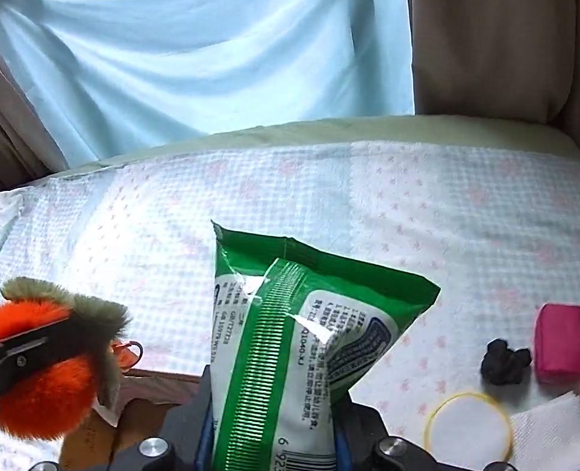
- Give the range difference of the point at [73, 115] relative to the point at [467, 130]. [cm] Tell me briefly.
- Close to 43.0 centimetres.
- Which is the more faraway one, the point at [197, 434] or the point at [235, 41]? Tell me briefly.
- That would be the point at [235, 41].
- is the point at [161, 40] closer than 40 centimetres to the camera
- no
